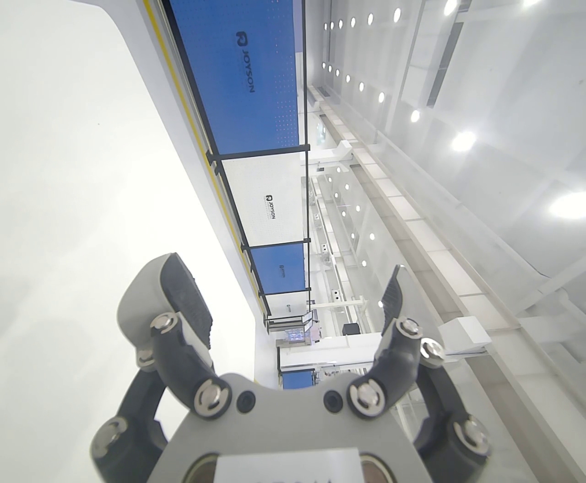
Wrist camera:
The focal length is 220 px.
i need the depth for pixel (466, 59) Answer: around 3.17 m
Given pixel (382, 101) and pixel (273, 105), return the one farther from the camera. Answer: pixel (382, 101)
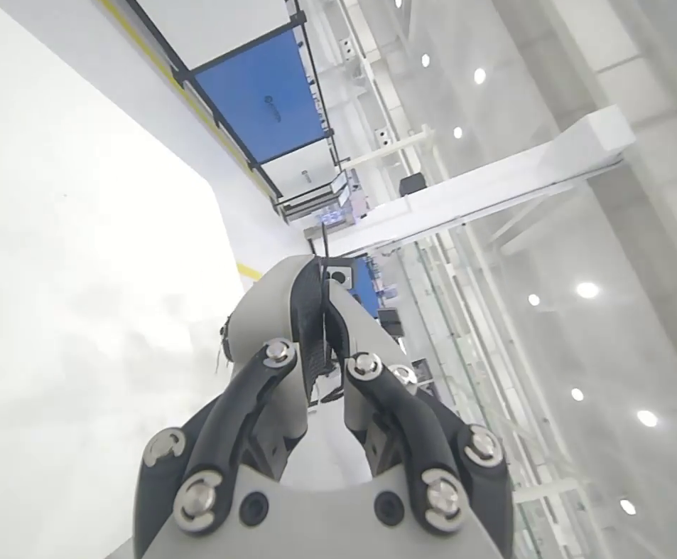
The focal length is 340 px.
i need the depth for pixel (486, 400) Answer: around 5.52 m
Given pixel (366, 335) and pixel (643, 354), return the one farther from the camera. Answer: pixel (643, 354)
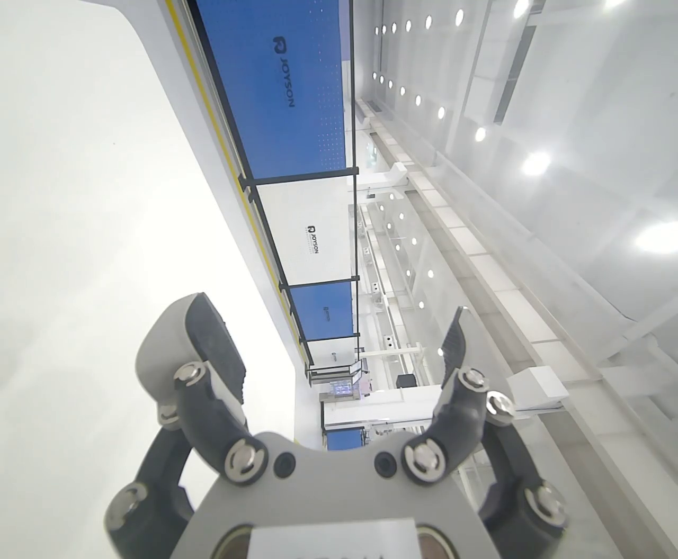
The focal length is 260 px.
i need the depth for pixel (446, 43) Answer: around 4.59 m
Given pixel (146, 276) and pixel (420, 122), return the one farther from the camera. Answer: pixel (420, 122)
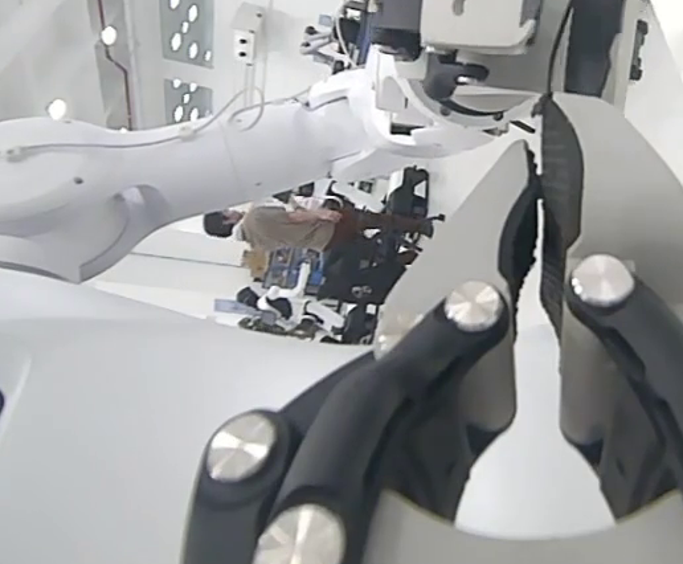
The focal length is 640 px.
i need the depth for pixel (477, 94) Answer: around 0.21 m
Given pixel (673, 119) and pixel (679, 236), return the one farther from the camera. Answer: pixel (673, 119)
